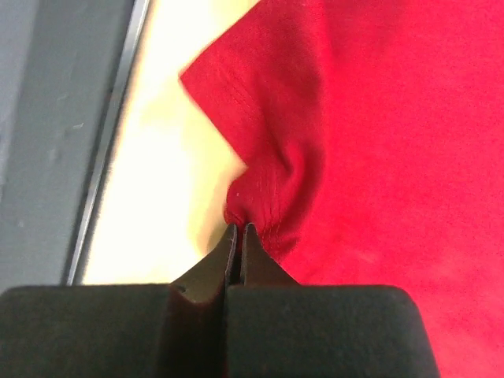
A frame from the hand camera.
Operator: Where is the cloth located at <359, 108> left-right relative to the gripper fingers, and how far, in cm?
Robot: Right: 6.1 cm.
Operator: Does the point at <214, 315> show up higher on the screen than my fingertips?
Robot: No.
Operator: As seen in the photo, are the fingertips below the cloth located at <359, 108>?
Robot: Yes.
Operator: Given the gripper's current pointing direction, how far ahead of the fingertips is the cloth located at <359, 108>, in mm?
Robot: 54 mm.
